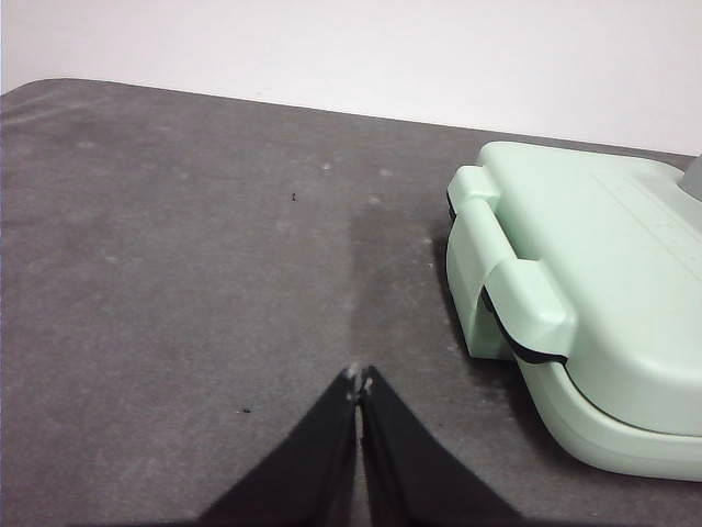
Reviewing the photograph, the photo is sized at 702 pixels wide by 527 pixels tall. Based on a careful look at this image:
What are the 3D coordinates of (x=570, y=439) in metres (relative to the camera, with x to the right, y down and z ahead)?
(0.094, 0.078, 0.224)

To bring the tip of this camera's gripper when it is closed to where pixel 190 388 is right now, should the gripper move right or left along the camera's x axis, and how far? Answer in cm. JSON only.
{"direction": "left", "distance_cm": 9.0}

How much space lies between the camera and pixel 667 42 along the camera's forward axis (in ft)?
2.169

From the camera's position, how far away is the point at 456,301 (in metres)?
0.326

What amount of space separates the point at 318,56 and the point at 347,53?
3.8cm

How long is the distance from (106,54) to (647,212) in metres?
0.655

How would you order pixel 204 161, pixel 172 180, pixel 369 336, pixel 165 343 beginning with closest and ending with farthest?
1. pixel 165 343
2. pixel 369 336
3. pixel 172 180
4. pixel 204 161

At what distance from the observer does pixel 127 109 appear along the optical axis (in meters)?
0.602

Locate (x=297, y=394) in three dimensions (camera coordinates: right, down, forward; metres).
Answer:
(-0.033, 0.070, 0.268)

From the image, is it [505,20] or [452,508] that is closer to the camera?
[452,508]

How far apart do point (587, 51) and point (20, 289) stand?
2.270 feet

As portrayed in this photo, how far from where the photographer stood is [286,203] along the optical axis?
0.449m

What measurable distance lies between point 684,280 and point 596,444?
9.5 cm

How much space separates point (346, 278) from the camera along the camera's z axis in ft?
1.191

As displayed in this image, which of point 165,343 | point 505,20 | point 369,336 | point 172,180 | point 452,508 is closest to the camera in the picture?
point 452,508

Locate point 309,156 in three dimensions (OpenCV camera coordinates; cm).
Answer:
(-5.4, -11.9, 54.9)

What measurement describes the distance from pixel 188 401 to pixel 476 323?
0.161 metres

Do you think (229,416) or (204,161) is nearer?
(229,416)

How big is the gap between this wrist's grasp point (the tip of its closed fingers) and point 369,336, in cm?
19.2

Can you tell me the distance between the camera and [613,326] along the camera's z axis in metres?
0.210

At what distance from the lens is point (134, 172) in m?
0.461

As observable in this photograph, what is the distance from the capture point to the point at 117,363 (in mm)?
271

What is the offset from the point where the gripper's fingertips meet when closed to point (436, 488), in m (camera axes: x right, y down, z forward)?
(0.010, 0.003, -0.051)

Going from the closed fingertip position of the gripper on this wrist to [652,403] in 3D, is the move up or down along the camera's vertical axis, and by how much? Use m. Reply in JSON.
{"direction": "down", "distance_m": 0.025}

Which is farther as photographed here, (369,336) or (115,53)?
(115,53)

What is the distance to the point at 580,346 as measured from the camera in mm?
217

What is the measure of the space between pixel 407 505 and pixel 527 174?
30.8 centimetres
